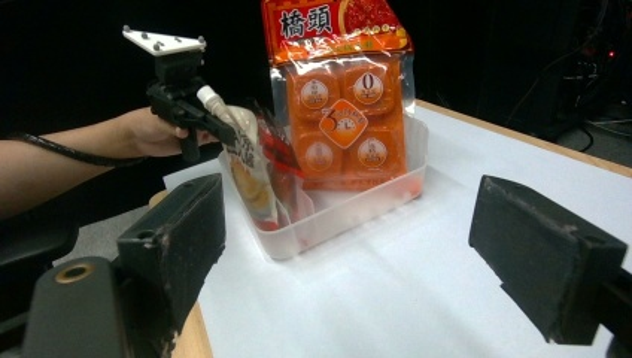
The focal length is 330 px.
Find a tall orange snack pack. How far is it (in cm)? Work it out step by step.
Position in the image: (339, 42)
Endpoints: (274, 97), (414, 91)
Span in pixels = √((414 - 274)² + (97 - 91)²) = 140 px
Real span ≈ 18.0 cm
Depth = focal length × real span / span in pixels = 330 × 18.0 / 140 = 42.4 cm
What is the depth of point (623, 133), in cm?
153.2
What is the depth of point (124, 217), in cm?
157.6
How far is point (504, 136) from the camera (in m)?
0.510
